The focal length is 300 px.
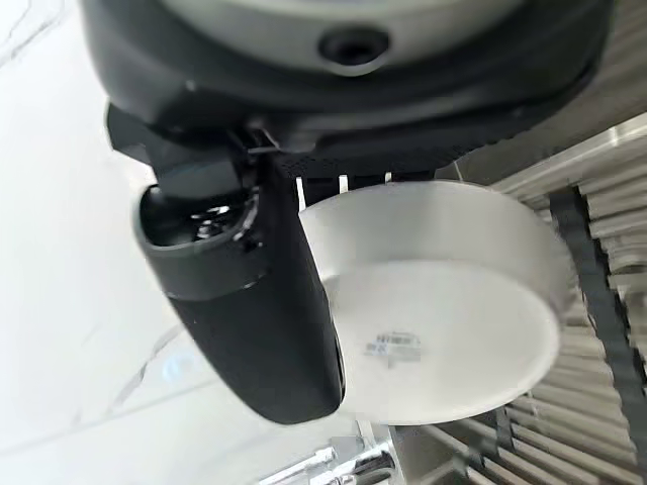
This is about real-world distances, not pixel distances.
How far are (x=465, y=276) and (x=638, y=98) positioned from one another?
11.5 centimetres

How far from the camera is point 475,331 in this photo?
13.9cm

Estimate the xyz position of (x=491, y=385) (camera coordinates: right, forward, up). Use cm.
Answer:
(8.9, 15.9, -7.0)

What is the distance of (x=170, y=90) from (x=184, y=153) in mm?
10

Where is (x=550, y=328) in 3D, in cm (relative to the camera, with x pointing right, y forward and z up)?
(10.1, 13.3, -3.4)

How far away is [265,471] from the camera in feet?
1.428

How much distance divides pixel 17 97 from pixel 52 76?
0.177 feet

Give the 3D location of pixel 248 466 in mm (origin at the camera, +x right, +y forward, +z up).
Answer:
(-105, 431, -304)

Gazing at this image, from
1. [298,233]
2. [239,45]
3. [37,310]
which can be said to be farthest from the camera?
[37,310]

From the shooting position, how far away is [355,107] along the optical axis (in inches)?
1.93

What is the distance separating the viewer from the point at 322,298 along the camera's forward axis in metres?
0.082

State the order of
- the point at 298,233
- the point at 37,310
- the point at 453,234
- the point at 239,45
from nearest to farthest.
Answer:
the point at 239,45, the point at 298,233, the point at 453,234, the point at 37,310

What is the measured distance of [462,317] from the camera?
0.134 meters

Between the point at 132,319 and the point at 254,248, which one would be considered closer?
the point at 254,248

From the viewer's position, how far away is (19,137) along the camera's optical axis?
1.341 ft

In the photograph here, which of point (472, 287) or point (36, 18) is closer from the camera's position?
point (472, 287)

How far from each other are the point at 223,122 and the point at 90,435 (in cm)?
50.7

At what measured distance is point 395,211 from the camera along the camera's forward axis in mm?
121

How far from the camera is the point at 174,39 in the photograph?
4.2cm

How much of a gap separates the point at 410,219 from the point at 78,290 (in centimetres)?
46.4

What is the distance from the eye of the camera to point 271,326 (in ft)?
0.215

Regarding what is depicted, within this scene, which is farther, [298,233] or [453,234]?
[453,234]

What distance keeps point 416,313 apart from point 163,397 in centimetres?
41.9
